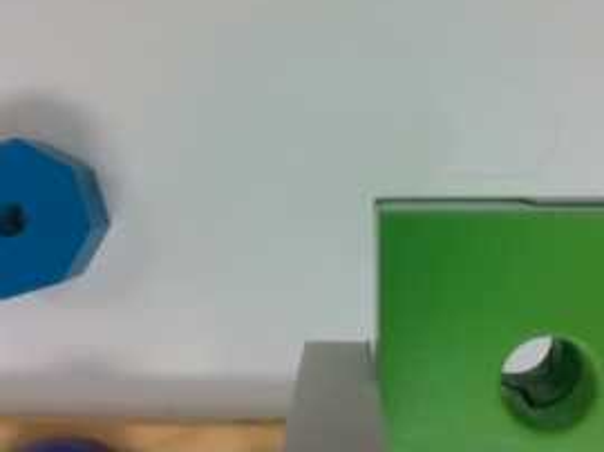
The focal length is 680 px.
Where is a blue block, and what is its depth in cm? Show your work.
Pixel: (43, 218)
Edge pixels: (54, 148), (54, 283)
Span in the image = 283 - 148 = 135 px
Actual span ≈ 6.4 cm
Depth = focal length × actual span / span in the image = 680 × 6.4 / 135 = 32.2 cm
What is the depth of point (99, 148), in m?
0.346
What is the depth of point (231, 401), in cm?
35.0
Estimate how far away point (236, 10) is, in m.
0.347
